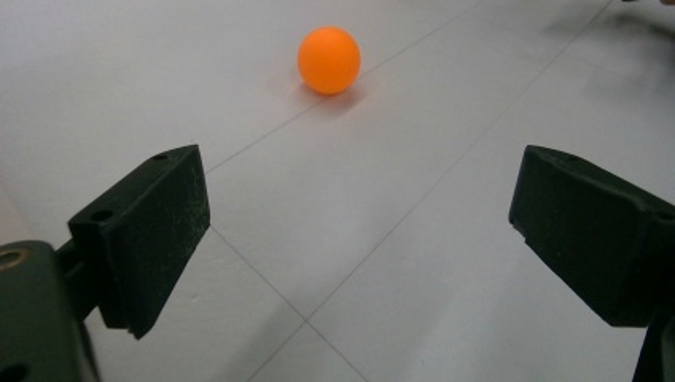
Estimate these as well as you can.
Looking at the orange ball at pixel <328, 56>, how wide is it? 3.7 centimetres.
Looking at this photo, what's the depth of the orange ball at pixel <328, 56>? 20.3 centimetres.
